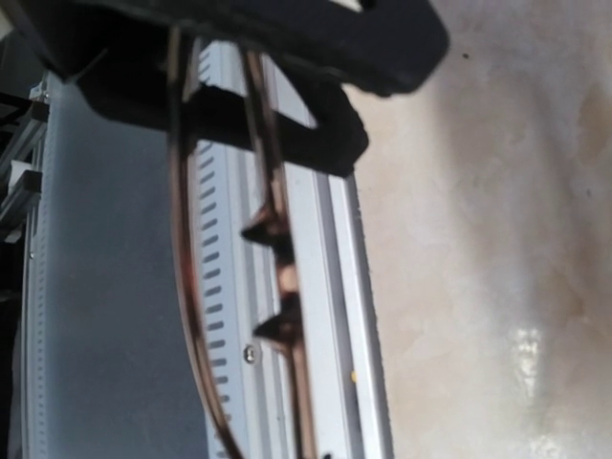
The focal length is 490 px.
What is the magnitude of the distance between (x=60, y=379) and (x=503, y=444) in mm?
466

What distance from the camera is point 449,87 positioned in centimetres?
20.1

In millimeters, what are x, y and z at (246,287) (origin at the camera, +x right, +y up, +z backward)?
(-31, -33, -276)

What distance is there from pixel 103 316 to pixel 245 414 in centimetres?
20.9

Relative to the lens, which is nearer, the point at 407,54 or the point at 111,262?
the point at 407,54

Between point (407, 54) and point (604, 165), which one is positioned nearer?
point (407, 54)

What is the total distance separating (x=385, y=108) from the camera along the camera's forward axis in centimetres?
22.5

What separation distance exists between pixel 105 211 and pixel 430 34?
0.41m

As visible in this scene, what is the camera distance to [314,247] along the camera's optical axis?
0.24m

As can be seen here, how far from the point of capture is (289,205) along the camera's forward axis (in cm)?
26.2

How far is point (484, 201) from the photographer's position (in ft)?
0.60

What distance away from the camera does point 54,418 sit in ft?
1.58

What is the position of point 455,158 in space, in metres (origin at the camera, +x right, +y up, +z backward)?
(0.064, 0.030, -0.195)

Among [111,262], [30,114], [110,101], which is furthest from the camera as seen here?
[30,114]

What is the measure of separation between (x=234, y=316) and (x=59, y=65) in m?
0.19

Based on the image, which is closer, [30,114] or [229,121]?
[229,121]

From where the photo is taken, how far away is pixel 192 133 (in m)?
0.12

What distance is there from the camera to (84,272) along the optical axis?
1.505 feet

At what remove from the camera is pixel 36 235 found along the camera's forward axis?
612mm

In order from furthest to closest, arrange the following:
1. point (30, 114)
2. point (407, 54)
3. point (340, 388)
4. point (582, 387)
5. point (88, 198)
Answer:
point (30, 114) → point (88, 198) → point (340, 388) → point (582, 387) → point (407, 54)

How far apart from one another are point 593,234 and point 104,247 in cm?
39.4

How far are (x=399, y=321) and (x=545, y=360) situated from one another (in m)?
0.06

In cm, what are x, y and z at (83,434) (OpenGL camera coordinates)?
(-20.6, -19.3, -41.8)
